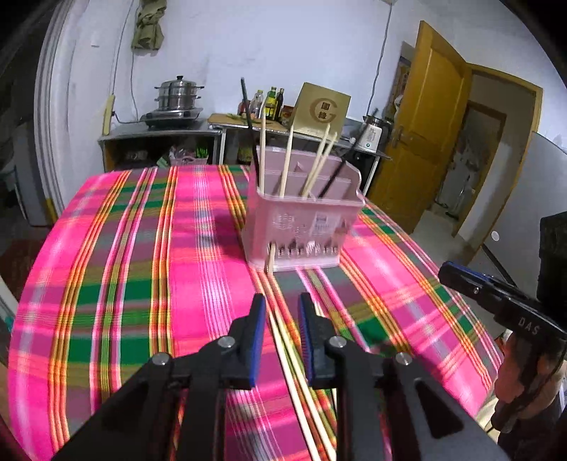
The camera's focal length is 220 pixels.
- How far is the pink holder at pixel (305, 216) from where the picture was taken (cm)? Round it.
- 26 centimetres
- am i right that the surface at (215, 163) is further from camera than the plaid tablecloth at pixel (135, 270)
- Yes
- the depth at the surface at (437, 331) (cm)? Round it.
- 25 centimetres
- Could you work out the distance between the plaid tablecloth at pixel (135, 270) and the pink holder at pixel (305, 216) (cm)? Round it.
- 23 centimetres
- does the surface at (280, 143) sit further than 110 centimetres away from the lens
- Yes
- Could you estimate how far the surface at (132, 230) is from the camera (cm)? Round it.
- 30 centimetres
